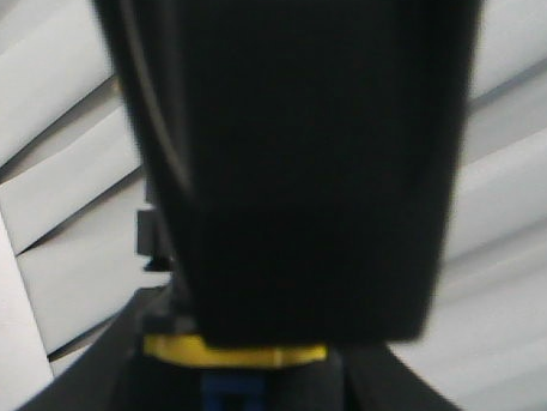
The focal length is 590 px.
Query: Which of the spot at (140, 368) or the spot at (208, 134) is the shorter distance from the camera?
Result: The spot at (208, 134).
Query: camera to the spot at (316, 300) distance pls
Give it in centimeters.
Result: 6.7 centimeters.
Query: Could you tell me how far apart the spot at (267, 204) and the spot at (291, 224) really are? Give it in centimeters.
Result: 0.3 centimeters.
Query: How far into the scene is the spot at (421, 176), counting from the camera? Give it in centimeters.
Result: 6.3 centimeters.
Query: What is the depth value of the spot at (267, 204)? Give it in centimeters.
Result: 6.4 centimeters.
